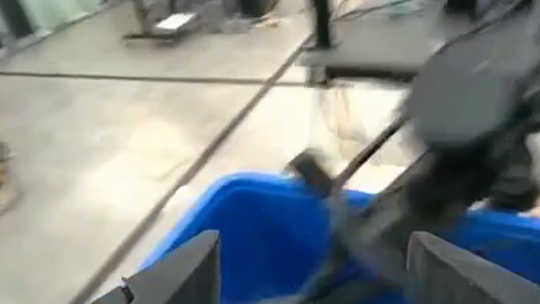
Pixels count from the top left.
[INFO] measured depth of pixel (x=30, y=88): 405 centimetres
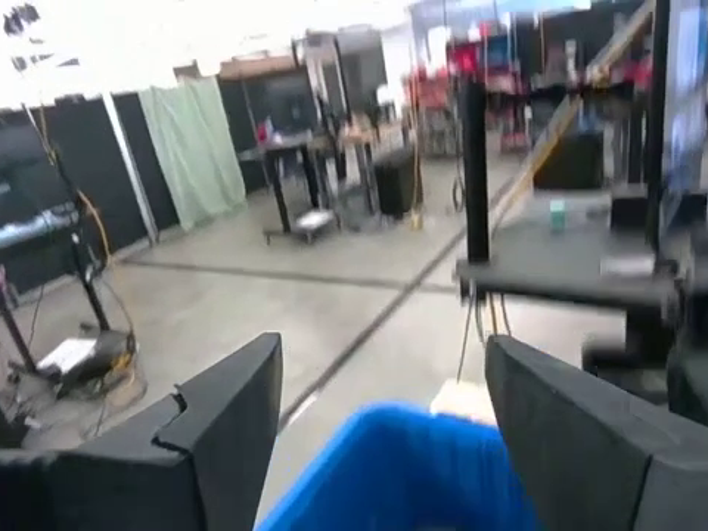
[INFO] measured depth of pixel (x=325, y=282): 364 centimetres
